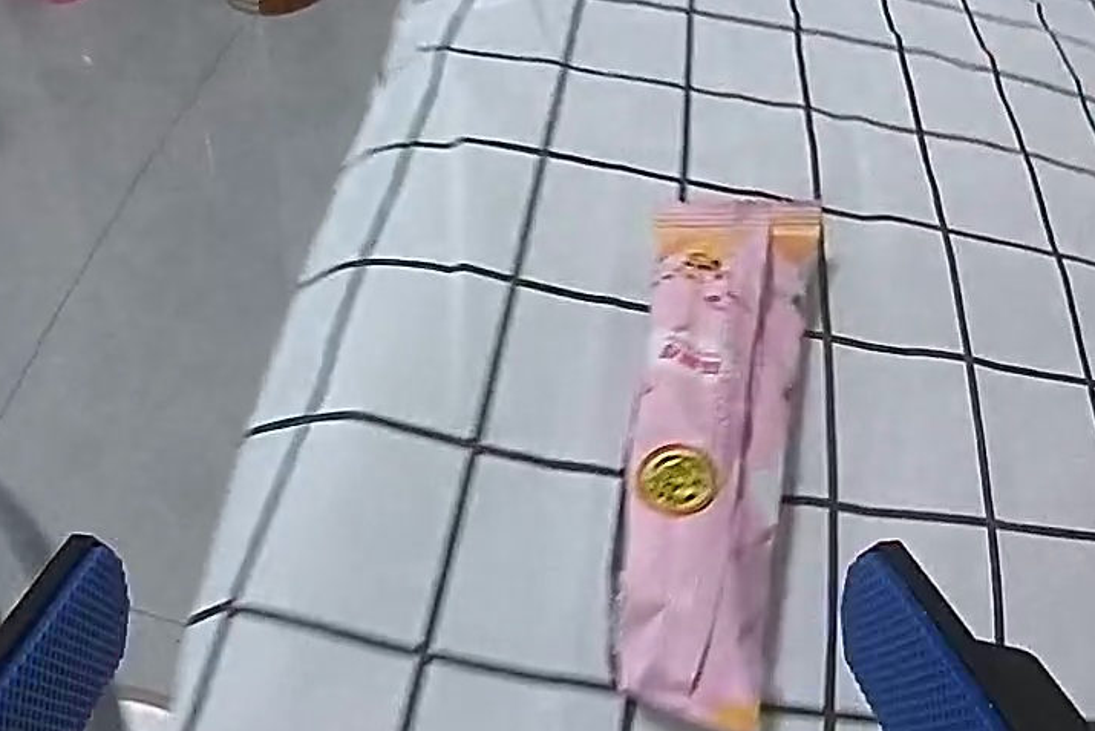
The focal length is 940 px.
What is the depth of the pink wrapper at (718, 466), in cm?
18.1
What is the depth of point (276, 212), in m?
1.319
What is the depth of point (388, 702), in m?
0.157
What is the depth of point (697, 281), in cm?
20.3
